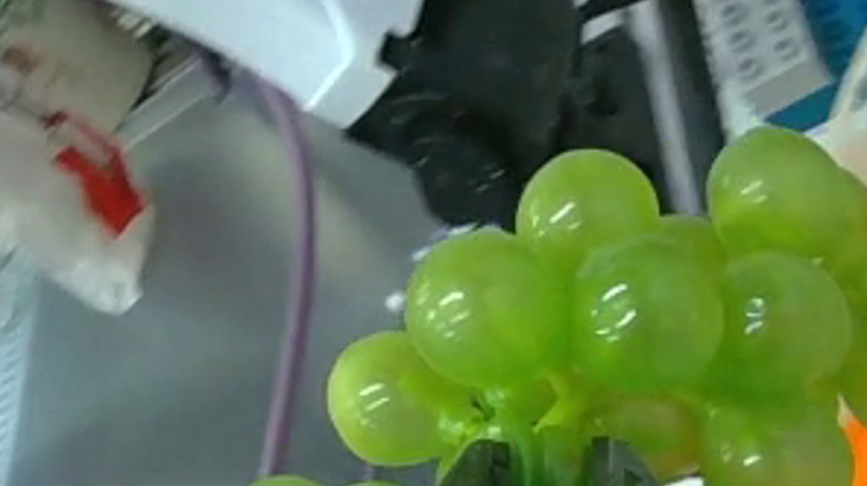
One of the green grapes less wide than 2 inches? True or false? true
